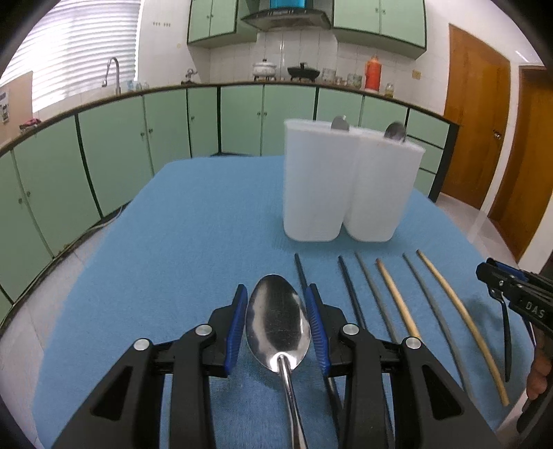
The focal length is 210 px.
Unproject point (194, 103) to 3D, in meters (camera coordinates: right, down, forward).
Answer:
(-0.682, -1.087, 1.404)

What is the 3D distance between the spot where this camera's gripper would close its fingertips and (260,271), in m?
0.06

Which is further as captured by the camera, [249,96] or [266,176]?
[249,96]

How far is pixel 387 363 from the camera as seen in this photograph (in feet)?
0.20

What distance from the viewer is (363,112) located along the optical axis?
1.32 metres

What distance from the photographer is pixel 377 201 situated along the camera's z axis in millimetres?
206

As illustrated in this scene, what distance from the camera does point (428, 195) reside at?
145.3 centimetres

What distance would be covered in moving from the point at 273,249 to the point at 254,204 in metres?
0.09

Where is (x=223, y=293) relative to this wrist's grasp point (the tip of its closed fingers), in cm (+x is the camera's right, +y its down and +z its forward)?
(-4.4, 1.3, 3.9)

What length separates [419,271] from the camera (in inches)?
7.81

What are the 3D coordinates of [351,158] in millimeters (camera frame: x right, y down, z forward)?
(67, -69, 174)

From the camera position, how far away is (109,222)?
1045mm

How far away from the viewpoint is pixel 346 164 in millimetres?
177

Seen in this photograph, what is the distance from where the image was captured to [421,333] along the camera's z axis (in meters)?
0.14

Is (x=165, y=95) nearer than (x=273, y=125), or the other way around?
(x=165, y=95)

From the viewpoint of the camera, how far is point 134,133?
3.287 ft

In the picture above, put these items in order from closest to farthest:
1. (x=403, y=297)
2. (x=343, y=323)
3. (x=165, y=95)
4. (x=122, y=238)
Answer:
(x=343, y=323) < (x=403, y=297) < (x=122, y=238) < (x=165, y=95)

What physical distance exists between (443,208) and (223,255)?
204.2 cm

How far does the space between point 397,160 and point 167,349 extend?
22.4 centimetres

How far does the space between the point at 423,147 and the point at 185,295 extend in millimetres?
1809

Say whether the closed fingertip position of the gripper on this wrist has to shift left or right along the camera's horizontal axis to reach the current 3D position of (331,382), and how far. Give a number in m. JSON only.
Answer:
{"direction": "right", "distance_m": 0.036}

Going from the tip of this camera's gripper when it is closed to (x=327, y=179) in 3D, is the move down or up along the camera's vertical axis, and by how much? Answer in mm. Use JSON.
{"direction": "up", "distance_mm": 86}

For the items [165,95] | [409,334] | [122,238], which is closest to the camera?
[409,334]

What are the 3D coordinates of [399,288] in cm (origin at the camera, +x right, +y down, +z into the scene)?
(12.1, 5.2, 18.1)

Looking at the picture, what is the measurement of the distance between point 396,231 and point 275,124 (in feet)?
5.55

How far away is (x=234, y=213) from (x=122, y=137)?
1.25 meters

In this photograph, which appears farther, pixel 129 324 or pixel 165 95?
pixel 165 95
